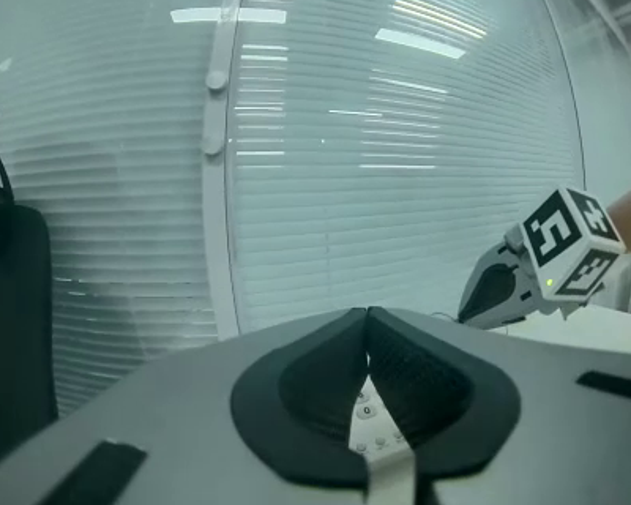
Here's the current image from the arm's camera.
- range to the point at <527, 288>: 18.9 cm.
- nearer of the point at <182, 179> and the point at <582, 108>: The point at <182, 179>.
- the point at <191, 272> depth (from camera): 37.1 cm.
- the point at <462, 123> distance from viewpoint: 38.9 cm.
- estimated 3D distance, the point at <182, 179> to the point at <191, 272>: 14.1 cm.
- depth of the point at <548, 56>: 38.1 cm.
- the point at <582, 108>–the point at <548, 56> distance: 28.1 cm.
